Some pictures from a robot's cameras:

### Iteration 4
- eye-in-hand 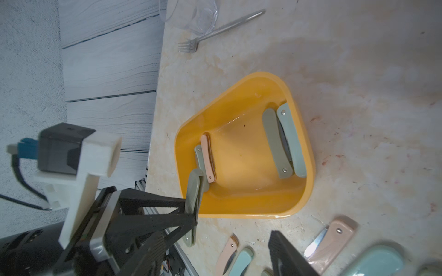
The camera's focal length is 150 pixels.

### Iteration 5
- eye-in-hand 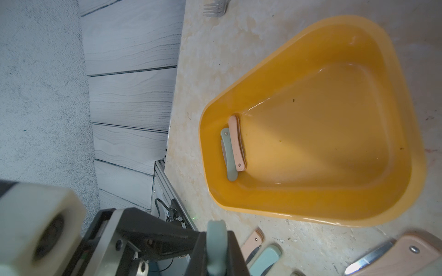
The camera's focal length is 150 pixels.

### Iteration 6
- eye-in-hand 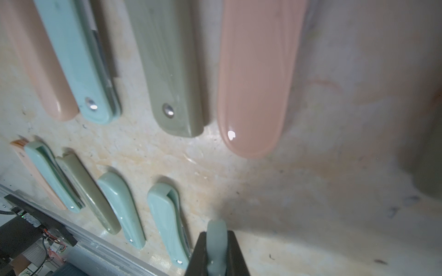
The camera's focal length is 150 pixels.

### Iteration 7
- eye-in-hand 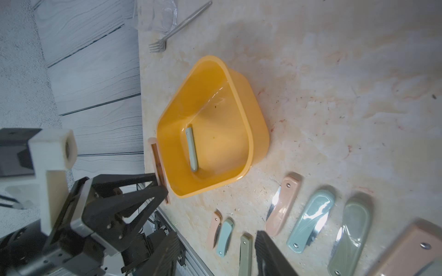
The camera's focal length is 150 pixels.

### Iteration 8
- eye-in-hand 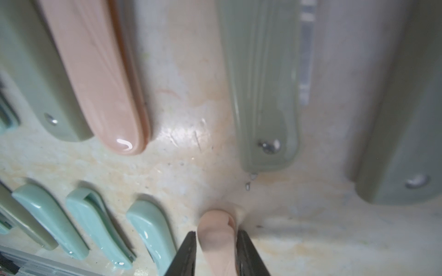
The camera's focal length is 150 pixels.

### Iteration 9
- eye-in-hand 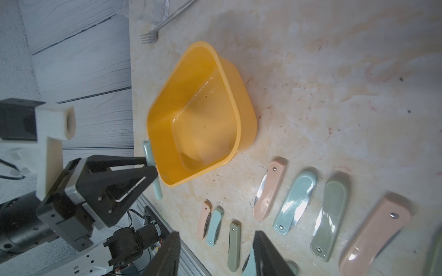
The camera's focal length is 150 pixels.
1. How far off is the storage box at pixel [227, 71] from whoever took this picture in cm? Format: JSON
{"result_cm": 19.6}
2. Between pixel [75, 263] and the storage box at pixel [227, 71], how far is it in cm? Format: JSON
{"result_cm": 49.6}
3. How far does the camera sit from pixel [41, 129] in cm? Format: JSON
{"result_cm": 13.6}
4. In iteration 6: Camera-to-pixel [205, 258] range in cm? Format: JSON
{"result_cm": 7.2}
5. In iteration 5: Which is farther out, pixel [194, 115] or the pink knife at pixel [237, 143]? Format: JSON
{"result": "pixel [194, 115]"}
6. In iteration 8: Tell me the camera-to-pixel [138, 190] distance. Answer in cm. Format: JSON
{"result_cm": 9.5}
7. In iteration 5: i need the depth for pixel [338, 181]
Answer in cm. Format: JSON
{"result_cm": 18.1}
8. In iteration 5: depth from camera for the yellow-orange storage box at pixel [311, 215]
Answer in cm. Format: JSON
{"result_cm": 15.3}
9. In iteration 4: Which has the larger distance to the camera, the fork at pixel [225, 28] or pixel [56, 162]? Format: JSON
{"result": "fork at pixel [225, 28]"}
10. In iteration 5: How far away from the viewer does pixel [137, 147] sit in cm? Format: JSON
{"result_cm": 66.0}
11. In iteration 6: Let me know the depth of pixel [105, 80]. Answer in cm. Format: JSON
{"result_cm": 7.2}
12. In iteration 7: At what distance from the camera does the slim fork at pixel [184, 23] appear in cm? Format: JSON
{"result_cm": 32.8}
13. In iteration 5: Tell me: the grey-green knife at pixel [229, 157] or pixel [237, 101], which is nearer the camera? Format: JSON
{"result": "pixel [237, 101]"}
